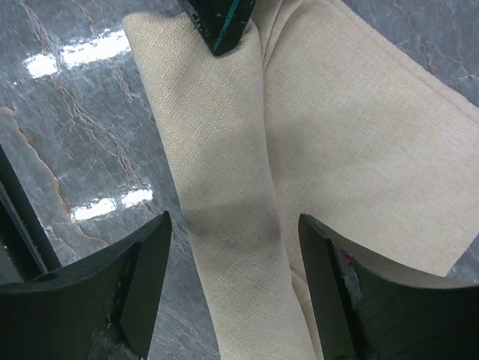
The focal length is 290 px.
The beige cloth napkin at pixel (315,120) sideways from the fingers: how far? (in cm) 4.7 cm to the right.
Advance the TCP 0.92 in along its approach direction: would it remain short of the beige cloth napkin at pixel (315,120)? Yes.
